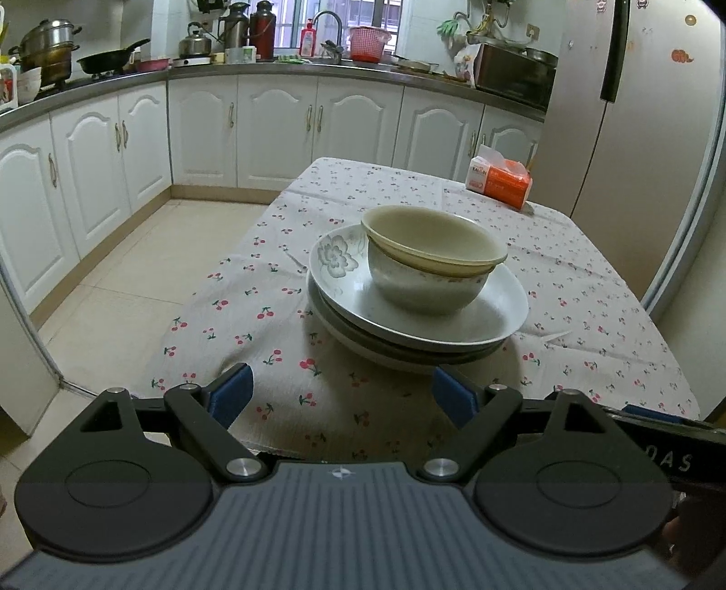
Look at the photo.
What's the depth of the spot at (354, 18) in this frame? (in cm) approximately 151.5 centimetres
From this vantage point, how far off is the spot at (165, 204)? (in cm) approximately 154.7 centimetres
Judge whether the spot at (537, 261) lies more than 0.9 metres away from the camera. nope
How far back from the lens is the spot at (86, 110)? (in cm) approximately 78.9 centimetres
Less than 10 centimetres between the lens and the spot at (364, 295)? nope
